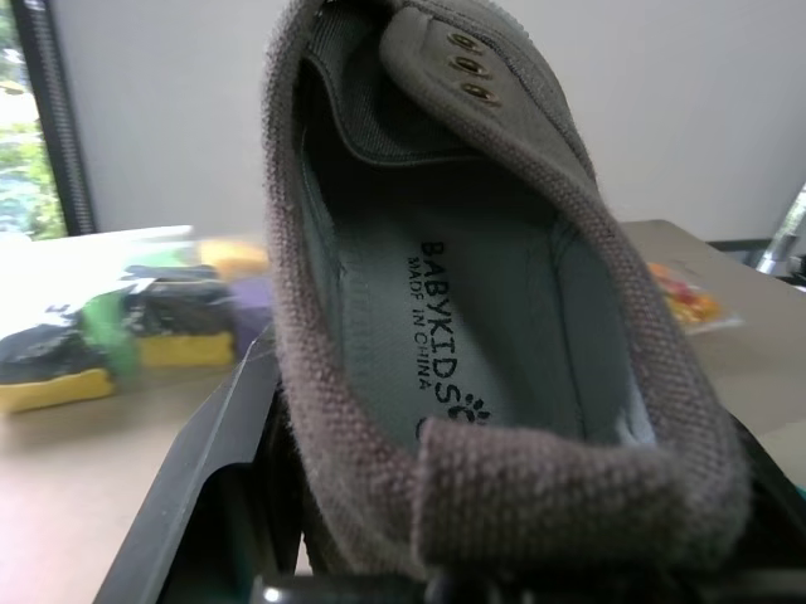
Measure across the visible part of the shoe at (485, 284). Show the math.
True size ≈ 4.7 cm
Opposite edges: (275, 293), (650, 277)
Size in pixels = √((650 - 275)² + (293 - 277)²) = 375 px
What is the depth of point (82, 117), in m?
0.509
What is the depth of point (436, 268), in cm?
11.2
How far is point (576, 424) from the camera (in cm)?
8.8
